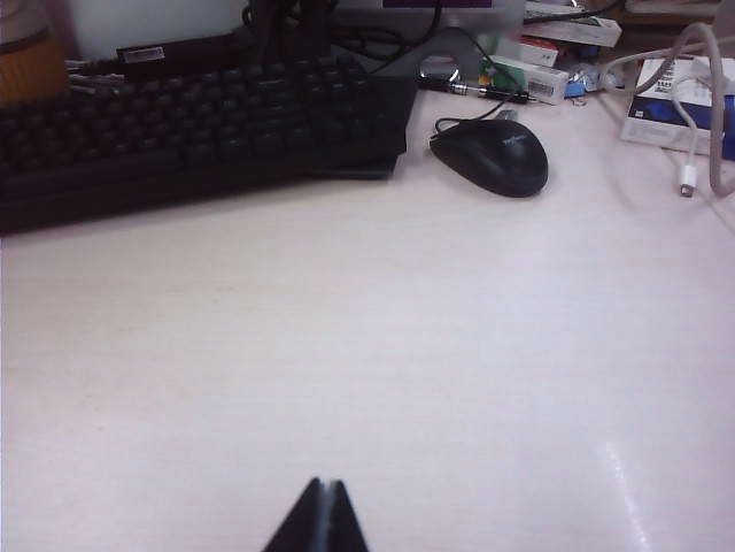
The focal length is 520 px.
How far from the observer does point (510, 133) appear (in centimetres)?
39.5

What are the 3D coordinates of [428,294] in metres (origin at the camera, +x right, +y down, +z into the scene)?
(0.031, 0.010, 0.310)

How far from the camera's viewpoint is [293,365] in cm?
27.0

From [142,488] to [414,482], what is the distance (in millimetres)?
114

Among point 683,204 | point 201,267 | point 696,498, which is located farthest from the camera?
point 683,204

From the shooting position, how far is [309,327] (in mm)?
291

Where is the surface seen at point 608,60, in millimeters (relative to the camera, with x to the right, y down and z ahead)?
(262, -247, 596)

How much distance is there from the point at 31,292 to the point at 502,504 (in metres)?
0.296

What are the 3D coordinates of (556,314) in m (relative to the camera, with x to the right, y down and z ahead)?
(0.101, 0.021, 0.295)

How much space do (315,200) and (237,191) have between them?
65 mm

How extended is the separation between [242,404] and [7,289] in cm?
18.8

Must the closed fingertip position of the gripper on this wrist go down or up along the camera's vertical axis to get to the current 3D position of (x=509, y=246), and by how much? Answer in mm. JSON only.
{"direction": "up", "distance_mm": 58}

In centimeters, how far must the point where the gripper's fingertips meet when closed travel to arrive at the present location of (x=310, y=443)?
14.6

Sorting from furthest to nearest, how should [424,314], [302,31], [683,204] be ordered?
[302,31]
[683,204]
[424,314]

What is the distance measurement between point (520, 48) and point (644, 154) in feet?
0.661

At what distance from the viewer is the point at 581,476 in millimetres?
219

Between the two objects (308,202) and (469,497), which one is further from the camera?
(308,202)

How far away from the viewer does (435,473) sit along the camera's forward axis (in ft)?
0.729

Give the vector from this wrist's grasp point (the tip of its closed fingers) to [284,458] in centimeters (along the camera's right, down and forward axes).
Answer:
(-3.2, 4.1, 13.4)

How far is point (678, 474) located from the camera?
0.219 meters

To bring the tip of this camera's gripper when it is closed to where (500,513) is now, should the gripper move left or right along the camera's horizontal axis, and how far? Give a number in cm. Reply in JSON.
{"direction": "right", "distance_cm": 5.8}

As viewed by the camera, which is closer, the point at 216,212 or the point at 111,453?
the point at 111,453

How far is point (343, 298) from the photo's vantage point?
0.310m

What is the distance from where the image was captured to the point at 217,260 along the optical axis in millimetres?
342

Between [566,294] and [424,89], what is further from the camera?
[424,89]

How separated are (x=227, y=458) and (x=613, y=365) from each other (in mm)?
192

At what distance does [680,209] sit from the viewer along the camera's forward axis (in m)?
0.375
